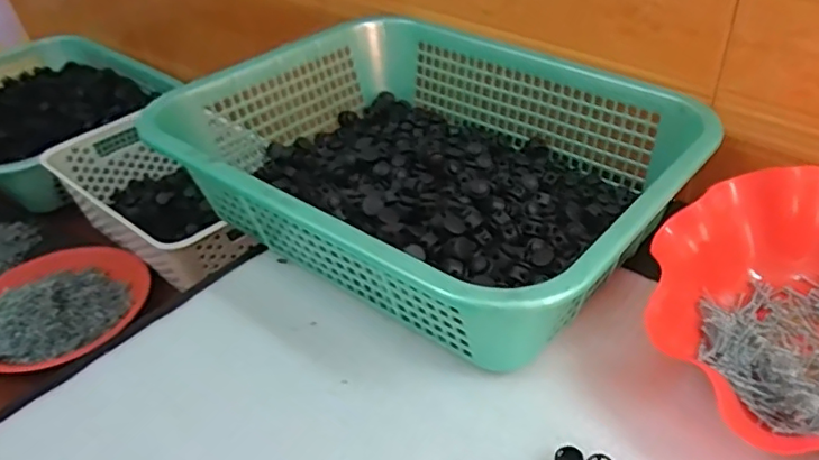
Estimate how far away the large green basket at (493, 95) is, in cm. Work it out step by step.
Edge pixels: (163, 94), (571, 319)
True size ~ 37.6 cm
Size in pixels = sqrt((571 - 163)**2 + (319 - 94)**2) = 466 px
Focal length ~ 640 px
Distance = focal length * true size / size in pixels = 640 * 37.6 / 466 = 51.6 cm
